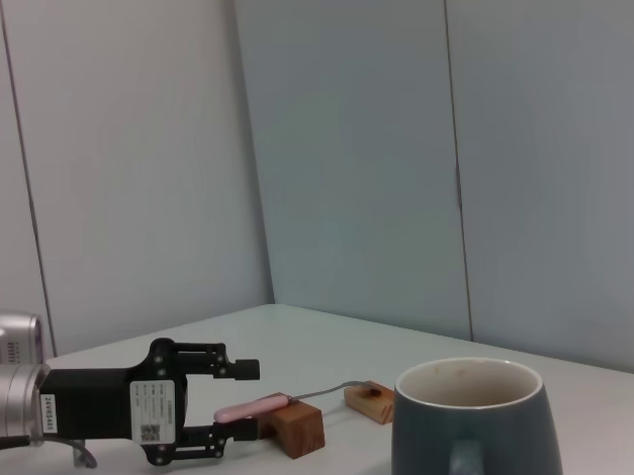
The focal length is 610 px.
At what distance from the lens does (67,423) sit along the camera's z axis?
0.413 m

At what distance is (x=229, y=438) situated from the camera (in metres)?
0.454

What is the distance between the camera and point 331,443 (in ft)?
1.544

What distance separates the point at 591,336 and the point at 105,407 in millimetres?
427

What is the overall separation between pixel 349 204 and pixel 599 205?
0.346 metres

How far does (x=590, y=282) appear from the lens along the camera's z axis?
564mm

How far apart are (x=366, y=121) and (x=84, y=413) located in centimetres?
49.2

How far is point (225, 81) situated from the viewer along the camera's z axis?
97.8cm

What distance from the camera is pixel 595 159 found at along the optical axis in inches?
21.31

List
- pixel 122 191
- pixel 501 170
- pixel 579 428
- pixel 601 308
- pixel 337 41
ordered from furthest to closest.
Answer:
pixel 122 191
pixel 337 41
pixel 501 170
pixel 601 308
pixel 579 428

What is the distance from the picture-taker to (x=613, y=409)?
1.563 ft

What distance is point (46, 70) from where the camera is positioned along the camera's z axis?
2.768 feet

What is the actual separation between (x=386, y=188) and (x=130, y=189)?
38.9 centimetres

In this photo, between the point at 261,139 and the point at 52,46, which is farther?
the point at 261,139

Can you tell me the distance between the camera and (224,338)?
823 mm

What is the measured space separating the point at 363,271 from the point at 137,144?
0.385 metres

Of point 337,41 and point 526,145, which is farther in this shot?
point 337,41

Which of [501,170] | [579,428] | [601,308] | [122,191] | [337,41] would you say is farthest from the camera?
[122,191]

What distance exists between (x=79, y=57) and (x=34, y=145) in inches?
5.45

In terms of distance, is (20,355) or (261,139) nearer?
(20,355)

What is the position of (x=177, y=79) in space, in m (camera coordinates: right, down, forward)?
(-0.211, -0.240, 0.937)

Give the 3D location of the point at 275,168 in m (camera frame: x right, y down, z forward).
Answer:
(-0.064, -0.107, 0.949)

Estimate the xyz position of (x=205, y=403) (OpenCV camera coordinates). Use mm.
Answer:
(-106, 158, 586)
